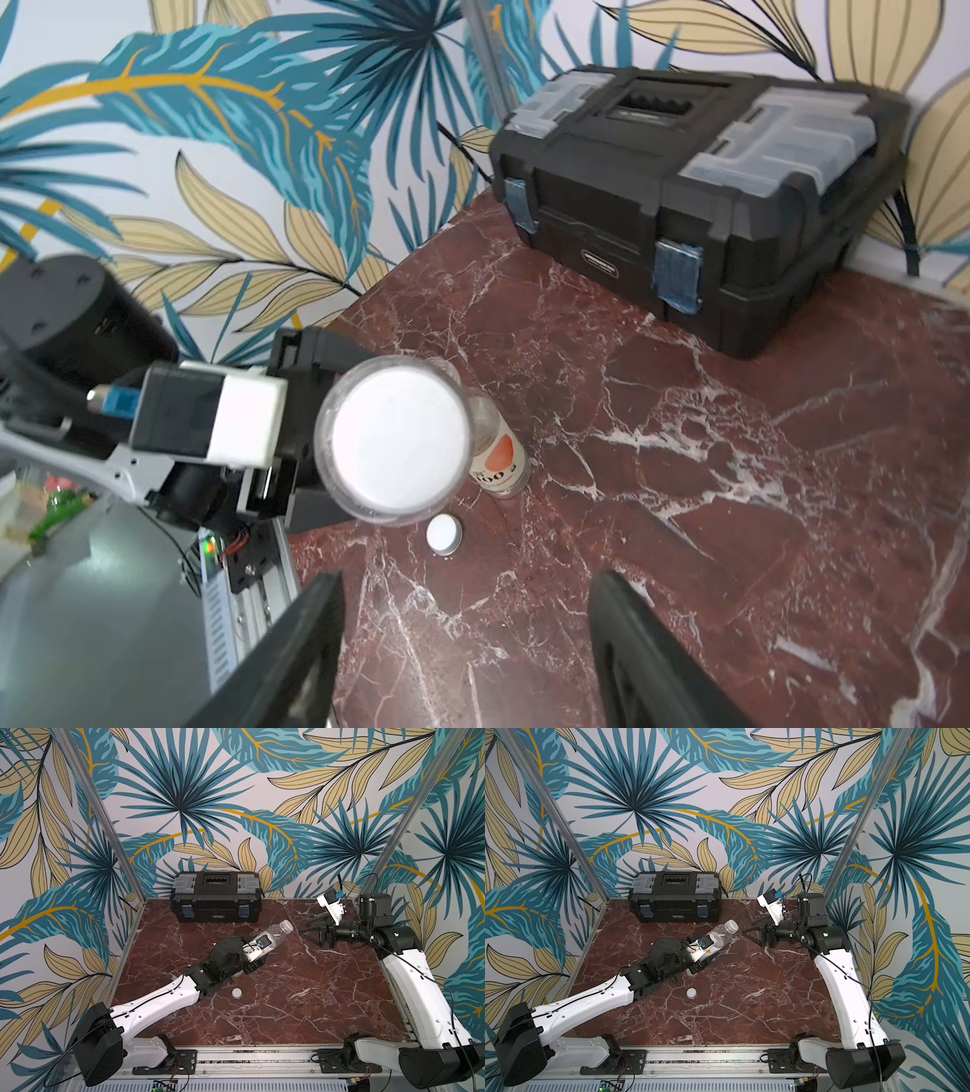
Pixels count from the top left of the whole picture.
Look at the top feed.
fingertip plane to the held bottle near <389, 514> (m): 0.020
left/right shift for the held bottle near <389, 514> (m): left 0.021
